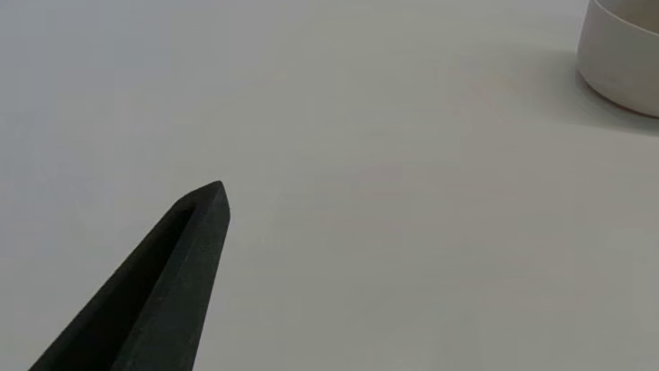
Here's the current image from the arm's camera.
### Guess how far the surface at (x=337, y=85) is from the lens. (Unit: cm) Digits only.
37.5

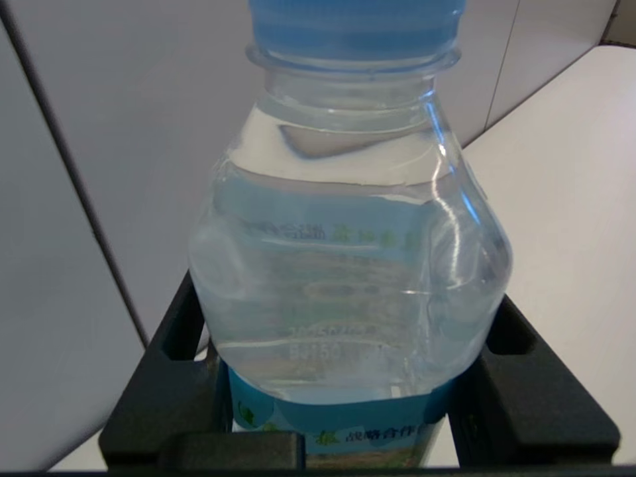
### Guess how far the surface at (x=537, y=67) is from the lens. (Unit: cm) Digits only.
53.0

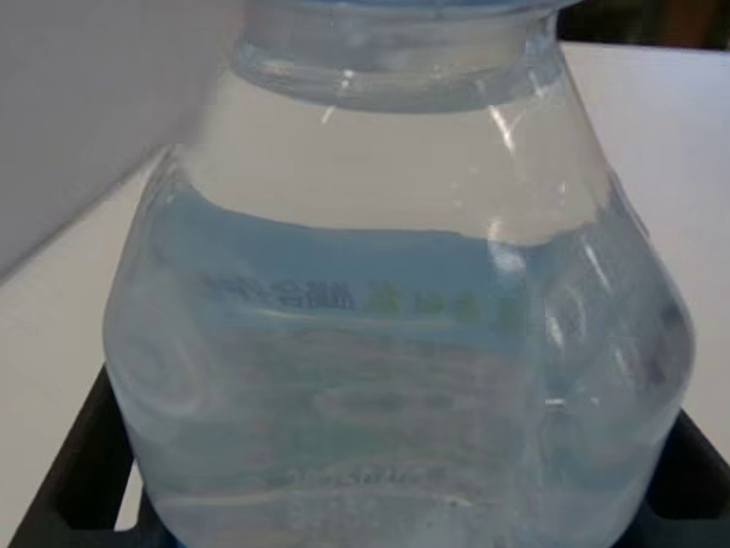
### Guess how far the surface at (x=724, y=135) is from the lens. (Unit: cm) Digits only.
48.5

